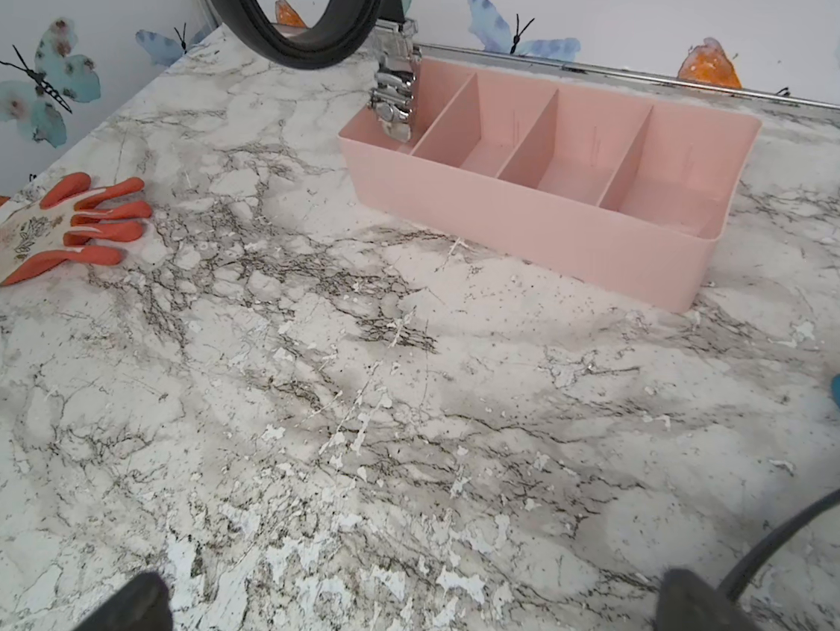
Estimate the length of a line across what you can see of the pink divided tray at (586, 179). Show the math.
Actual span ≈ 13.7 cm
Edges: (507, 252), (566, 83)
Apparent span = √((566 - 507)² + (252 - 83)²) = 179 px
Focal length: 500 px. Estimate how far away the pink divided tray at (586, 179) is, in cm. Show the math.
Depth = focal length × actual span / apparent span = 500 × 13.7 / 179 = 38.3 cm
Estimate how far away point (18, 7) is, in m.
0.579
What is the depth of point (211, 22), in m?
0.771
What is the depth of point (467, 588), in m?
0.277
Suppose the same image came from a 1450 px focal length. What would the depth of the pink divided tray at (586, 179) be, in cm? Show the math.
Depth = focal length × actual span / apparent span = 1450 × 13.7 / 179 = 111.0 cm
